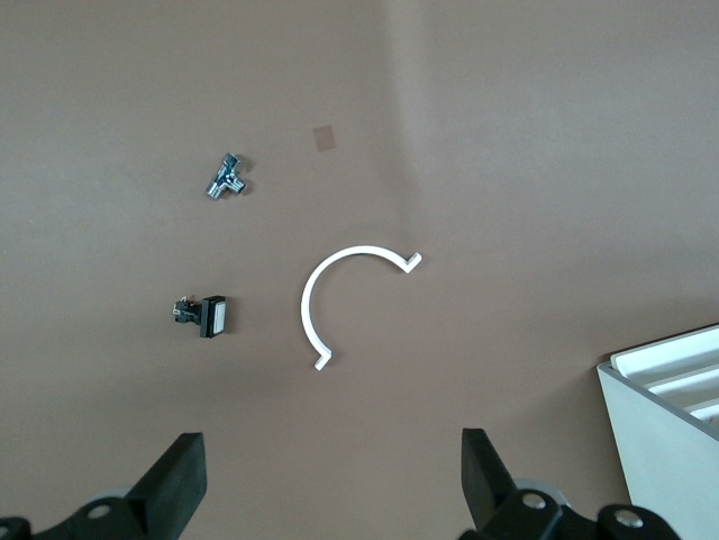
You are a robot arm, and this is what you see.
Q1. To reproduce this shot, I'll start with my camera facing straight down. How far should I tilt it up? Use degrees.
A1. 7 degrees

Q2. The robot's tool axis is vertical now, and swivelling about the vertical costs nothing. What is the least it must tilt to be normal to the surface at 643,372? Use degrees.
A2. 5 degrees

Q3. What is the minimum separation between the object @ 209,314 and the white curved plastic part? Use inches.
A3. 3.9 in

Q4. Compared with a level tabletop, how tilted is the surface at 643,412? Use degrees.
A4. 86 degrees

